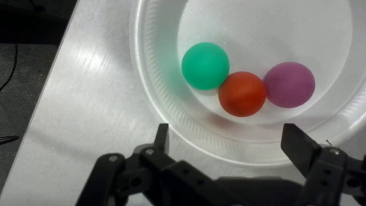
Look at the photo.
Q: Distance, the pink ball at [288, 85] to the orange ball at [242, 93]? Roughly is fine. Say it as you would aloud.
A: four centimetres
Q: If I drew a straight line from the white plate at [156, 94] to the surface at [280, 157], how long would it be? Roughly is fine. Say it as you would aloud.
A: thirteen centimetres
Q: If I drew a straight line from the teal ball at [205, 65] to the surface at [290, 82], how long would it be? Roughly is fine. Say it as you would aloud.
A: seven centimetres
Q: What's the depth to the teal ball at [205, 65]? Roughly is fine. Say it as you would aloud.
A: seventeen centimetres
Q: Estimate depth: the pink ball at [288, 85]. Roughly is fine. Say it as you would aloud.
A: sixteen centimetres
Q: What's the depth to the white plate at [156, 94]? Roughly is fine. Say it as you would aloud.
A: nineteen centimetres
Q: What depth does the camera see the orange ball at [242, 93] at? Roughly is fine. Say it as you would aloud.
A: seventeen centimetres
